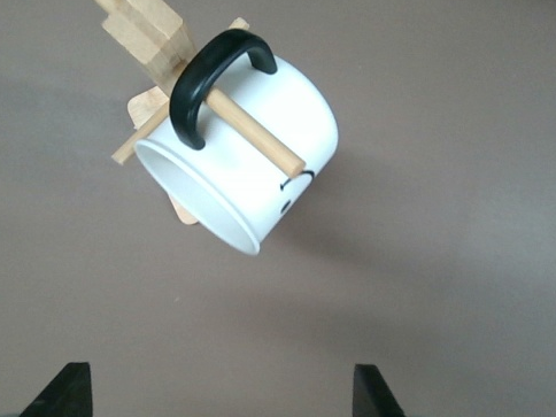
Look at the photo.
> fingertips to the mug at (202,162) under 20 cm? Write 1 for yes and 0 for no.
1
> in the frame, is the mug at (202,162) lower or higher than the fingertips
higher
